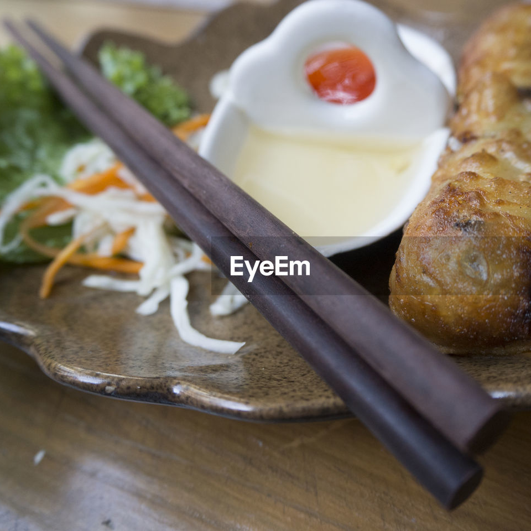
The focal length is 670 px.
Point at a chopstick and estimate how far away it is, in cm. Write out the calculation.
Position in the image: (287, 315)
Edge pixels: (8, 21), (468, 495)
Size in pixels = √((468 - 8)² + (495 - 21)²) = 661 px
Real size ≈ 19.0 cm
Distance from the camera = focal length · real size / size in pixels = 670 · 19.0 / 661 = 19.3 cm
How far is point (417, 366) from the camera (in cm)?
17.1
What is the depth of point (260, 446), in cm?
23.4
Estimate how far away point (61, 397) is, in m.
0.259
